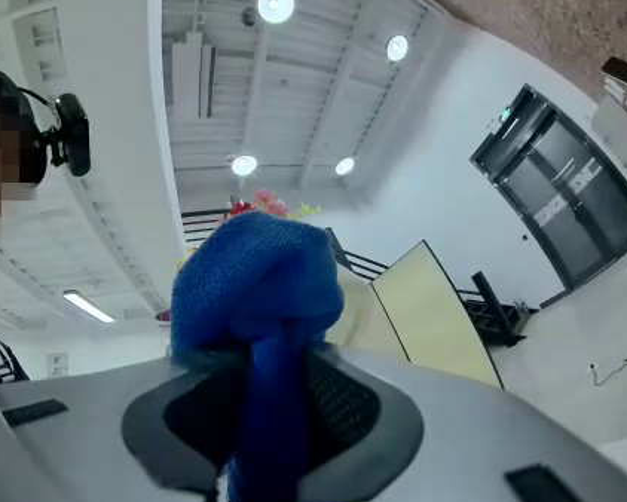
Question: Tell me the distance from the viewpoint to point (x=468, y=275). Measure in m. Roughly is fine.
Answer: around 4.51m

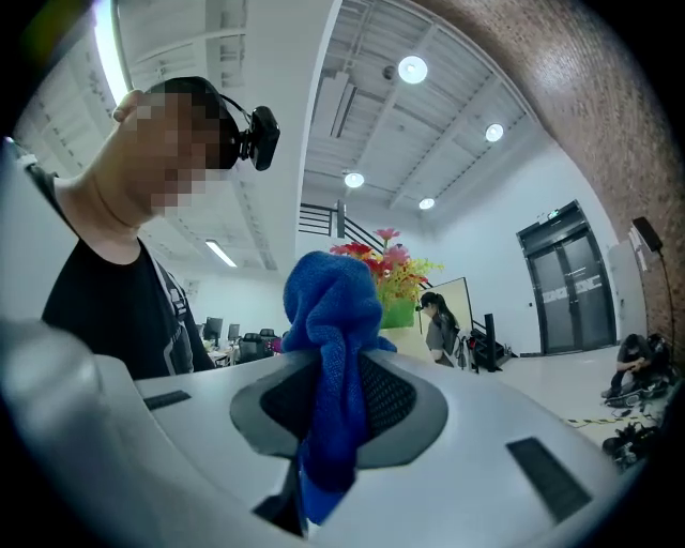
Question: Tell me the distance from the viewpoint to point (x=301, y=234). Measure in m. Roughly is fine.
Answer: around 3.17m

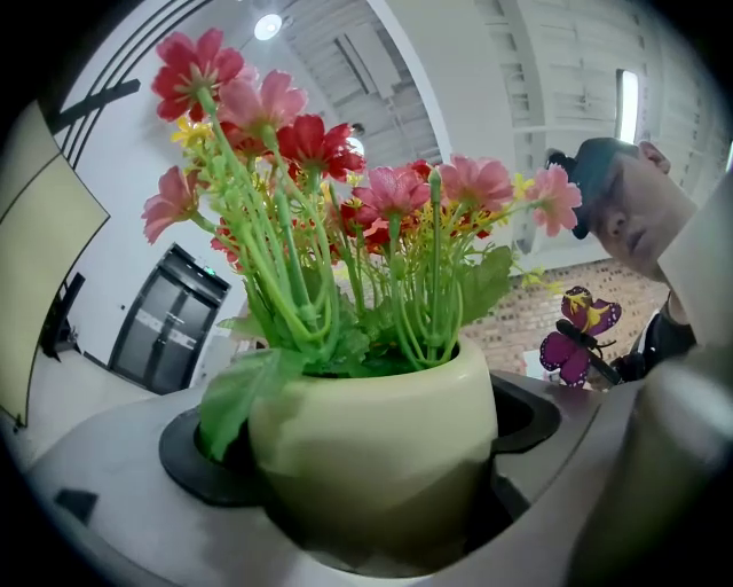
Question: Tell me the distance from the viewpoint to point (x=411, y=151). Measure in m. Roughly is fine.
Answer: around 3.27m

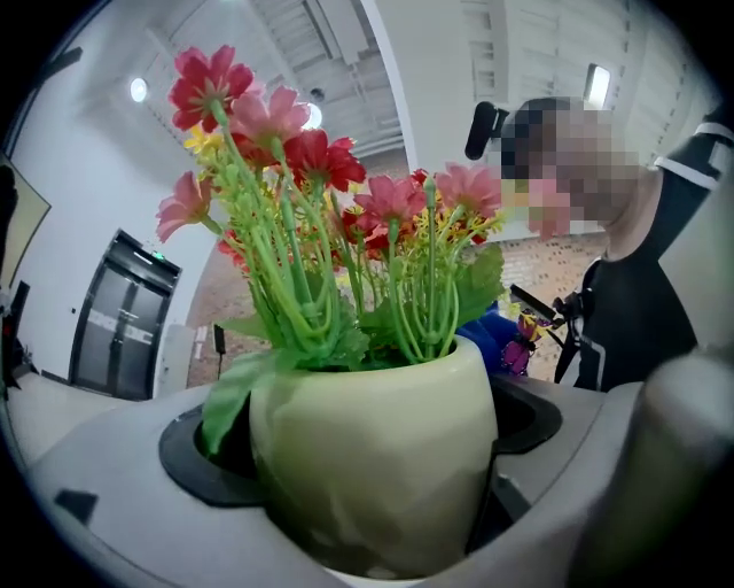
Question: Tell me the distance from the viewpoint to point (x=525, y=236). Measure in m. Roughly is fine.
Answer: around 1.53m

